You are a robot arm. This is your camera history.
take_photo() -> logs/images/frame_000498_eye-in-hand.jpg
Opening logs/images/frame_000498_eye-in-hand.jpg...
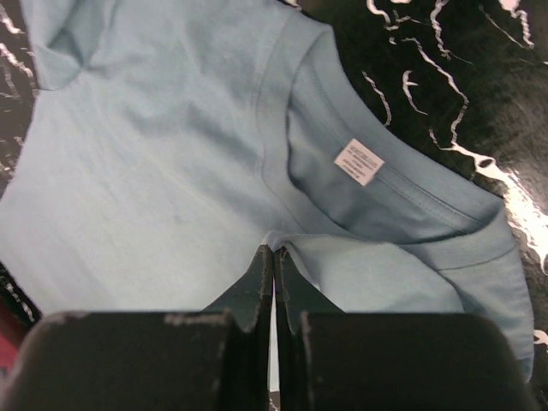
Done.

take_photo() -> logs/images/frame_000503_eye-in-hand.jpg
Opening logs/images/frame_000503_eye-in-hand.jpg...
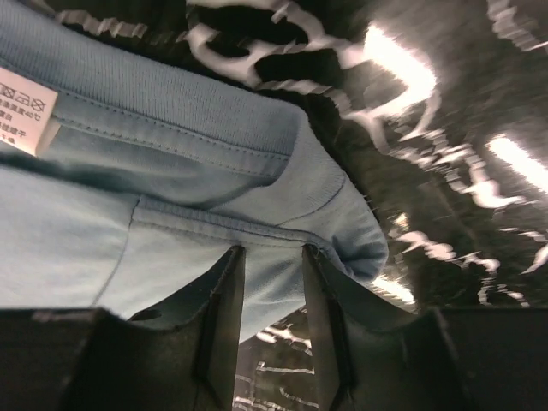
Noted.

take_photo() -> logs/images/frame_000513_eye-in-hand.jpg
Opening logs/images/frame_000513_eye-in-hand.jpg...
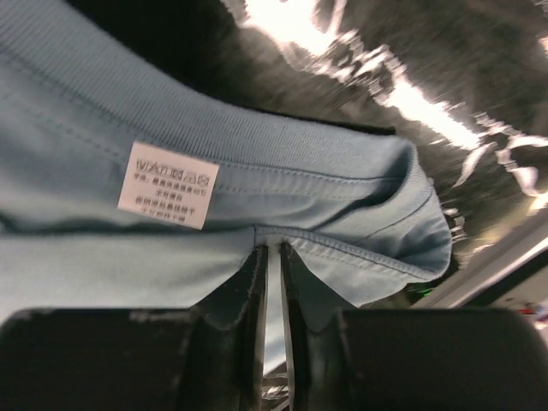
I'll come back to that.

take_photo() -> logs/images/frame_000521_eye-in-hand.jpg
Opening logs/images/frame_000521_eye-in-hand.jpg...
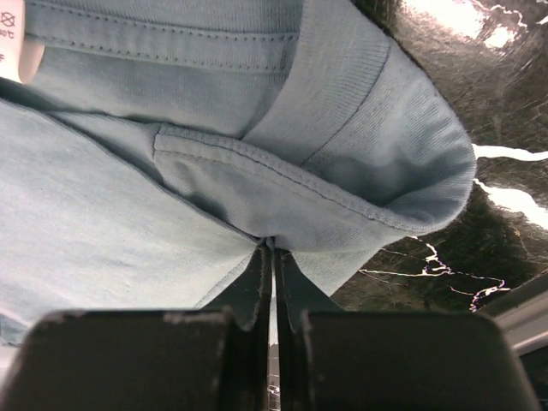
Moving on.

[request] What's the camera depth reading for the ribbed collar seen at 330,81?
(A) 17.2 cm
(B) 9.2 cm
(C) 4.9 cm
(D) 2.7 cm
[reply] (B)
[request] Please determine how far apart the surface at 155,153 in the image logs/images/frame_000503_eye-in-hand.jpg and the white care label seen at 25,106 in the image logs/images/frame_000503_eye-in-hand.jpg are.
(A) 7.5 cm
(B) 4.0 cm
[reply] (B)
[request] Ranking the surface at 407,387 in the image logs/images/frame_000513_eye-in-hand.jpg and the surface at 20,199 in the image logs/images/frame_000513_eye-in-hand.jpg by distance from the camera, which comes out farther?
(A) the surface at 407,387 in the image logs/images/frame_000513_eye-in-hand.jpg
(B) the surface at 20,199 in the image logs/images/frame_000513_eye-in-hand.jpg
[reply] (B)
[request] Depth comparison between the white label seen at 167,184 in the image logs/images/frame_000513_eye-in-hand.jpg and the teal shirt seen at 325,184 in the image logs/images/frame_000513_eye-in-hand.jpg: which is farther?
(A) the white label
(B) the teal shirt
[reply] (B)
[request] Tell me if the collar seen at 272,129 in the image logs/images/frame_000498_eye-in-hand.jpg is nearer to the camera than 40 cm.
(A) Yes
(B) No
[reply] (A)
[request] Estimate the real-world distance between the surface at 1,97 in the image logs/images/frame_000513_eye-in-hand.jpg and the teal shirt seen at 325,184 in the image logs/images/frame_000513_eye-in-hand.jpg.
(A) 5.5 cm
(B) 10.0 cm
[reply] (B)
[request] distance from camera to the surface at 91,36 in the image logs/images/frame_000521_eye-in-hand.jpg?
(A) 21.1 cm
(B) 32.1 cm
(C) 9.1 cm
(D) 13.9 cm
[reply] (C)
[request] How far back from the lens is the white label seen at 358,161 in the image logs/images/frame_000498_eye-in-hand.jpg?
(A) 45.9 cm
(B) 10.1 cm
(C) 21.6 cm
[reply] (C)
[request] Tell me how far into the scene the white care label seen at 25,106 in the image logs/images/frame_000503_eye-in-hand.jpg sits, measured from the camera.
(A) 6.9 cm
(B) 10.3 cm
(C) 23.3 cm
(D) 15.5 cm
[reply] (B)
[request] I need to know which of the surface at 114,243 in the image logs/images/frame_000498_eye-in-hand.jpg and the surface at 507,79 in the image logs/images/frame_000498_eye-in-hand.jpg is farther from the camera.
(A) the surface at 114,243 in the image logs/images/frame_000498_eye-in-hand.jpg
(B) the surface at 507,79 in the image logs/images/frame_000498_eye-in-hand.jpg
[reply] (A)
